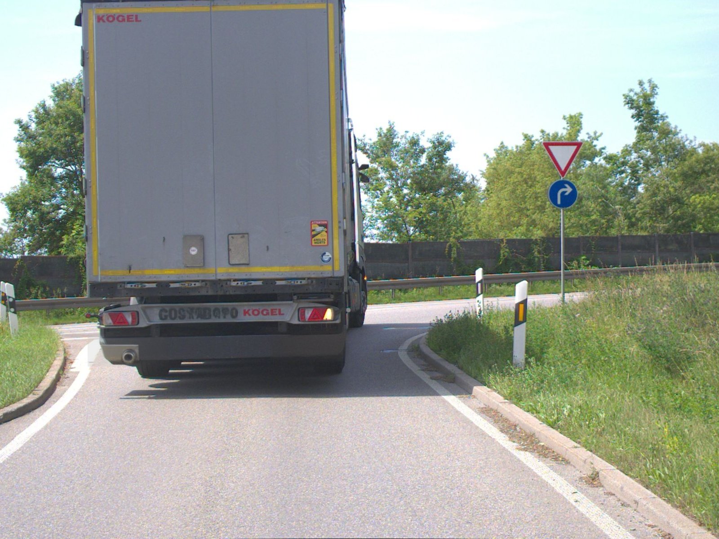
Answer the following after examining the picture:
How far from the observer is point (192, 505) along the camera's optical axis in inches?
345

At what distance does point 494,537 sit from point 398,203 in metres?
46.7

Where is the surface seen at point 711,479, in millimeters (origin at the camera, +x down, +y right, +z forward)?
(1143, 1924, 8431)

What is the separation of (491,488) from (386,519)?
1207 mm

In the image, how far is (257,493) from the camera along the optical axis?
30.3ft

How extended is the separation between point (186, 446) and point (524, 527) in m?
4.01

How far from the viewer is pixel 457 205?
5804 cm

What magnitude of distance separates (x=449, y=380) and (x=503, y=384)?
7.02 ft

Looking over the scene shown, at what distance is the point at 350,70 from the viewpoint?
14.8 m

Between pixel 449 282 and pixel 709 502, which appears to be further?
pixel 449 282

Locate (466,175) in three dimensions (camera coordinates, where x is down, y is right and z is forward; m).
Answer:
(-3.61, 4.14, 59.44)

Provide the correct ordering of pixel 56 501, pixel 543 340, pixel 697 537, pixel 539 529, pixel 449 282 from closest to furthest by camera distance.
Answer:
pixel 697 537, pixel 539 529, pixel 56 501, pixel 543 340, pixel 449 282

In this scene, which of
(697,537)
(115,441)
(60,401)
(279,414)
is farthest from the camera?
(60,401)

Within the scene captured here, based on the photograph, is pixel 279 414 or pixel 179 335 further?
pixel 179 335

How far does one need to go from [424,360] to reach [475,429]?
728 cm

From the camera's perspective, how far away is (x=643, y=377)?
15.3m

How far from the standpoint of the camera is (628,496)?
887cm

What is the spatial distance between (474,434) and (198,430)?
2.23 m

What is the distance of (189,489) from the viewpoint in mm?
9417

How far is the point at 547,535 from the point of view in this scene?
7.91 meters

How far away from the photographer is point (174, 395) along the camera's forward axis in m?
15.5

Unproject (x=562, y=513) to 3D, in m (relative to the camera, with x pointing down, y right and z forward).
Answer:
(1.34, 1.12, 8.50)

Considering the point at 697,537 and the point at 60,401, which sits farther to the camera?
the point at 60,401
